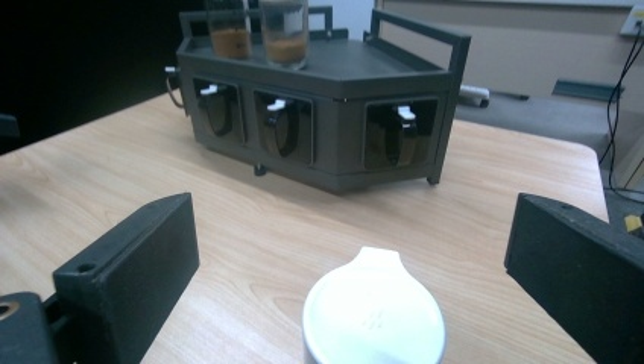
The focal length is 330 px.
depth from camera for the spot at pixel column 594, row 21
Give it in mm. 1275 mm
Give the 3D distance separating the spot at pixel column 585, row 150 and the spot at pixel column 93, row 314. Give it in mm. 648 mm
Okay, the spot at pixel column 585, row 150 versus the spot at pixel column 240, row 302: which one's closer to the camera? the spot at pixel column 240, row 302
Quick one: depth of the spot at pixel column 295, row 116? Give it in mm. 374 mm
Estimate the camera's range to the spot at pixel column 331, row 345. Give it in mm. 129 mm
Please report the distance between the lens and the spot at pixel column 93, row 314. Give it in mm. 59 mm
